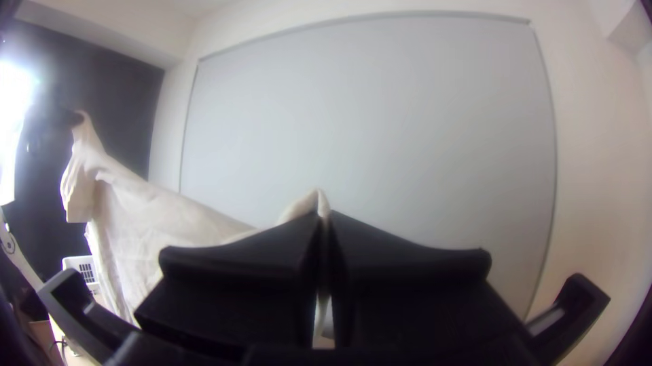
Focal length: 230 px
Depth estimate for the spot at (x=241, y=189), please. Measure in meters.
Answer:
1.026 meters.
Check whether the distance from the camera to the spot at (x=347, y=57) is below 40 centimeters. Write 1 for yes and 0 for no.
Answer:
0
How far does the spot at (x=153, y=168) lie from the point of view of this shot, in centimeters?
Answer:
143.6 centimeters.
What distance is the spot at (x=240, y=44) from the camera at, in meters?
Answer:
1.140 meters.
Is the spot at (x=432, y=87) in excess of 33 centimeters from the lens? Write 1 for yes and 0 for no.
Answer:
1
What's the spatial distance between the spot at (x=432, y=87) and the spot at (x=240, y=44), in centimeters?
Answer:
102.0 centimeters.
